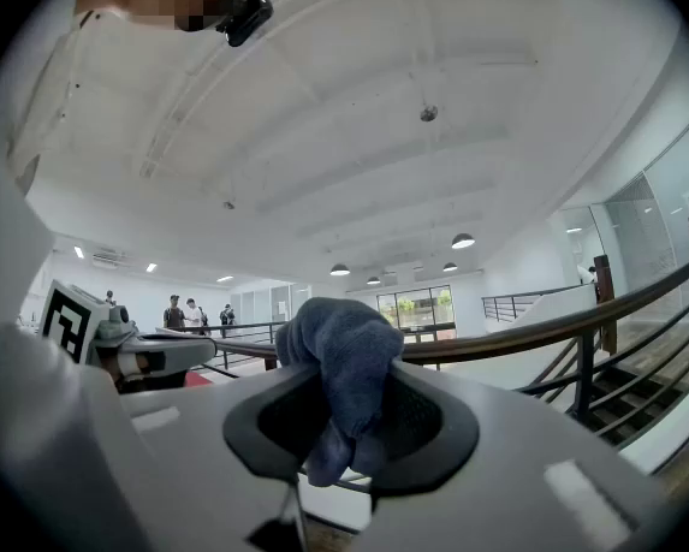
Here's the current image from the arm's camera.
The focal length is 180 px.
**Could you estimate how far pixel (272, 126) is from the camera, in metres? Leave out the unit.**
2.011

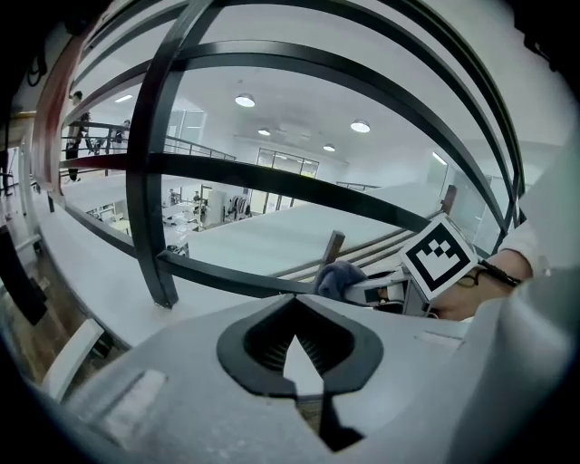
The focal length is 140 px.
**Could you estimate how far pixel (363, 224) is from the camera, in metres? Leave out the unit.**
1.767

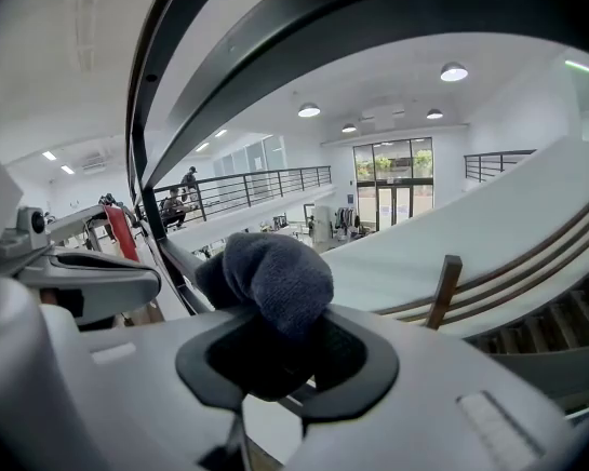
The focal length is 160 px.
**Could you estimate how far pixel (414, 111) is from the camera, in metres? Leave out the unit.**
4.340

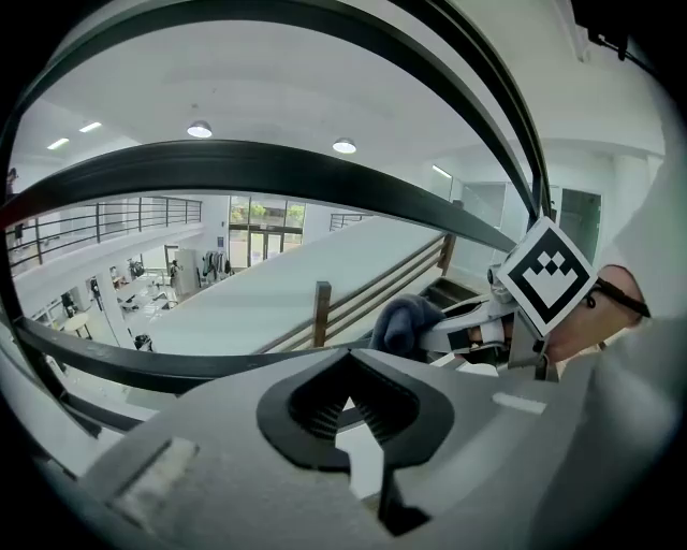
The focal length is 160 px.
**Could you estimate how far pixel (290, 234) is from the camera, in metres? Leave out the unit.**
7.870

